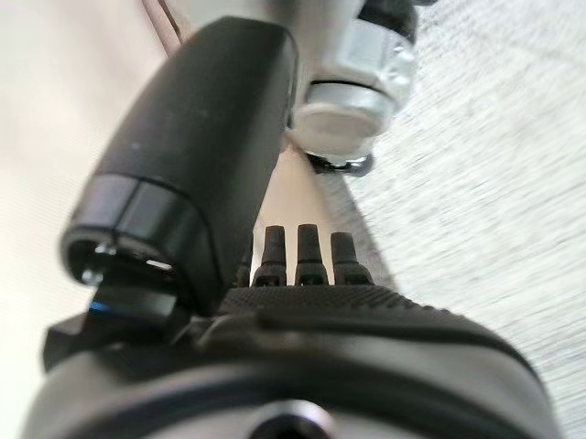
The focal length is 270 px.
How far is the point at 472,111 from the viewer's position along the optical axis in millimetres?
472

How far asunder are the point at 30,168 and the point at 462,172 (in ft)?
1.955

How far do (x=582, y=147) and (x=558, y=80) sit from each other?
115 mm

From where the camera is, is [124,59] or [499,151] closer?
[124,59]

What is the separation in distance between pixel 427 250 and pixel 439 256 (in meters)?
0.023

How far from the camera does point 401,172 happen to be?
511 mm

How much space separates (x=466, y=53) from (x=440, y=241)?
325 mm

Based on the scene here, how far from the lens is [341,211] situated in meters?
0.547

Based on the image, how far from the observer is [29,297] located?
0.743ft

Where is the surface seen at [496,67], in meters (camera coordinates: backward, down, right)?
(-0.456, -0.250, 0.375)

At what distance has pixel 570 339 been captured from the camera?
462 mm

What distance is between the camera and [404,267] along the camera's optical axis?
525 millimetres

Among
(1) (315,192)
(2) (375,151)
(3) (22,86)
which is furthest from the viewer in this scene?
(2) (375,151)

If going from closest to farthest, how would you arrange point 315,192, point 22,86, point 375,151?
point 22,86 → point 315,192 → point 375,151

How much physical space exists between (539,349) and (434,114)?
1.485 ft

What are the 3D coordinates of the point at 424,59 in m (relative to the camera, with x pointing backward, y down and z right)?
(-0.486, -0.277, 0.270)

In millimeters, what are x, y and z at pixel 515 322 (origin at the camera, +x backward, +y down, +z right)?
(-484, 184, 430)

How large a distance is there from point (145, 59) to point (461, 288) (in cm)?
61.4

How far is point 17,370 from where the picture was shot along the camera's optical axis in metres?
0.224

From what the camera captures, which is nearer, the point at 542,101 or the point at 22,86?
the point at 22,86

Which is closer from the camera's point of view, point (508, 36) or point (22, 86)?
point (22, 86)

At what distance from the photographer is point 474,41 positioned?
46.2cm

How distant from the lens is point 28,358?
0.224m
